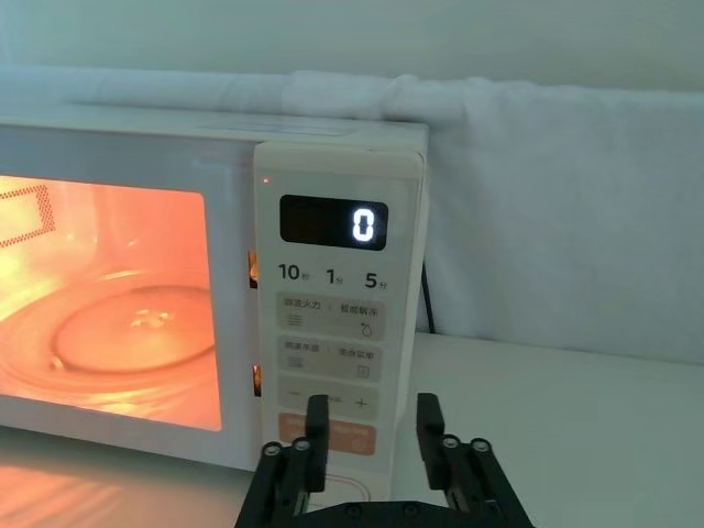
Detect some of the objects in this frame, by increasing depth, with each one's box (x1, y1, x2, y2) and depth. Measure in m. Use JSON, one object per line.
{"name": "white cloth", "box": [0, 68, 704, 363], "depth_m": 0.475}
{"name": "white microwave oven", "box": [0, 106, 428, 499], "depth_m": 0.532}

